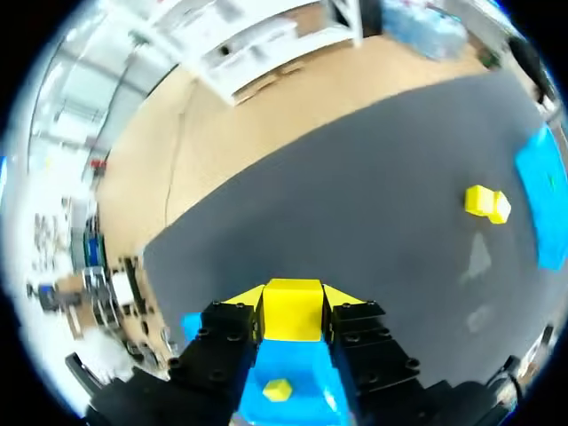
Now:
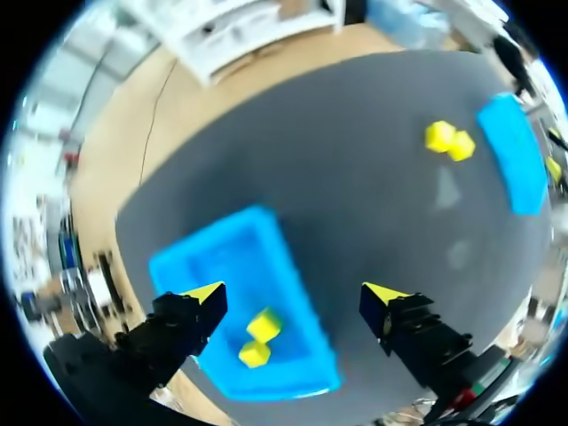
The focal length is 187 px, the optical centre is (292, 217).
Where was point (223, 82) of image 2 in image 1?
[247, 101]
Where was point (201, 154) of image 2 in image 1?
[226, 216]
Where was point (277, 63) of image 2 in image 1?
[302, 81]
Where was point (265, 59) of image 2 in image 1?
[288, 77]
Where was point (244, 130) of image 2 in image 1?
[270, 194]
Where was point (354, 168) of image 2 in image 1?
[387, 243]
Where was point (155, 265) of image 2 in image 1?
[187, 327]
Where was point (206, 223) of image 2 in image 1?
[235, 286]
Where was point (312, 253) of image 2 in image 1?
hidden
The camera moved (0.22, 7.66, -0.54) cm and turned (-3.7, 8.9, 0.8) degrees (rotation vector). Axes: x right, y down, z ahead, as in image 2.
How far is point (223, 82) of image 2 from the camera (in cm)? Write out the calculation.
In image 1: (247, 101)
Lens distortion: too large to triangulate
Estimated depth ≈ 102.1 cm
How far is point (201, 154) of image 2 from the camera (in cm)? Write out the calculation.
In image 1: (226, 216)
Lens distortion: too large to triangulate
Estimated depth ≈ 24.3 cm
